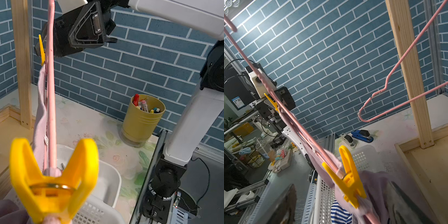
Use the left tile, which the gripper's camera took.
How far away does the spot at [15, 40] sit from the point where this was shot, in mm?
Somewhere near 493 mm.
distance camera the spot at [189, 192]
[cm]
The camera is 67.8 cm from the spot at [189, 192].
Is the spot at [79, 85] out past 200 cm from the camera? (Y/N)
N
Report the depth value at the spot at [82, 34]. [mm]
The spot at [82, 34] sits about 320 mm away.
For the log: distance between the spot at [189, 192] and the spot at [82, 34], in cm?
About 58.8 cm.
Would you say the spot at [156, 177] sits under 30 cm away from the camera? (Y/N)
N
